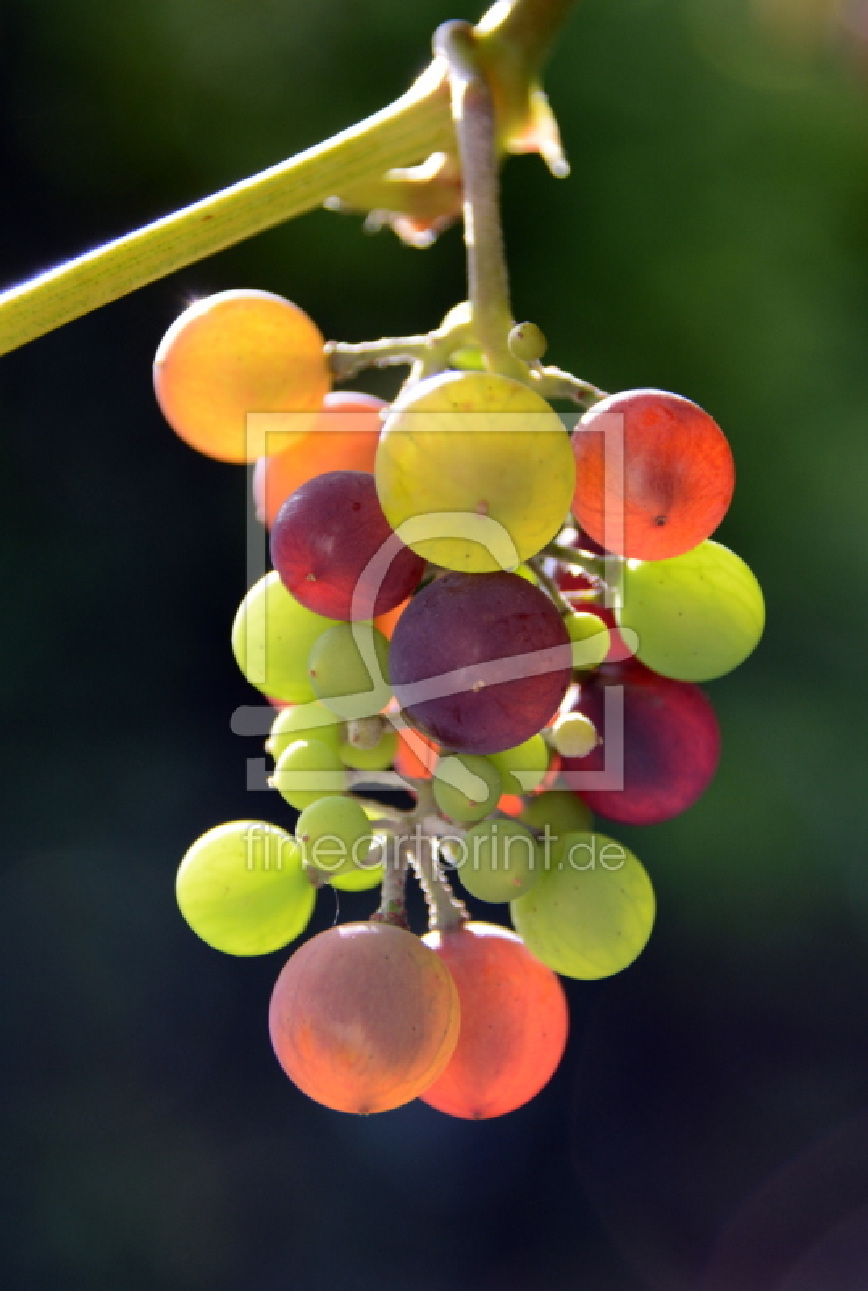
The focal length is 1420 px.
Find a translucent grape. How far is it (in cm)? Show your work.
Pixel: (475, 470)
Edge pixels: (413, 386), (534, 554)
Span in pixels = sqrt((534 - 413)^2 + (554 - 386)^2) = 207 px
Physical span ≈ 1.7 cm
Distance = focal length * physical span / span in pixels = 1420 * 1.7 / 207 = 11.7 cm
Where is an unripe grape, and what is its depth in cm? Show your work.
Pixel: (365, 1017)
Edge pixels: (308, 1096), (418, 938)
Span in pixels = sqrt((418 - 308)^2 + (1096 - 938)^2) = 193 px
Physical span ≈ 1.7 cm
Distance = focal length * physical span / span in pixels = 1420 * 1.7 / 193 = 12.5 cm
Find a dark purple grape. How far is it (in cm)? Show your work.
Pixel: (479, 662)
Edge pixels: (434, 738), (526, 581)
Span in pixels = sqrt((526 - 434)^2 + (738 - 581)^2) = 182 px
Physical span ≈ 1.5 cm
Distance = focal length * physical span / span in pixels = 1420 * 1.5 / 182 = 11.7 cm
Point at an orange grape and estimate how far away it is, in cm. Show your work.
Pixel: (497, 1023)
Edge pixels: (496, 1115), (499, 928)
Span in pixels = sqrt((499 - 496)^2 + (1115 - 928)^2) = 187 px
Physical span ≈ 1.8 cm
Distance = focal length * physical span / span in pixels = 1420 * 1.8 / 187 = 13.7 cm
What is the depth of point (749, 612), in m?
0.145
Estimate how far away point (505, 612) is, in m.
0.119
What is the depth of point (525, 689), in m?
0.121
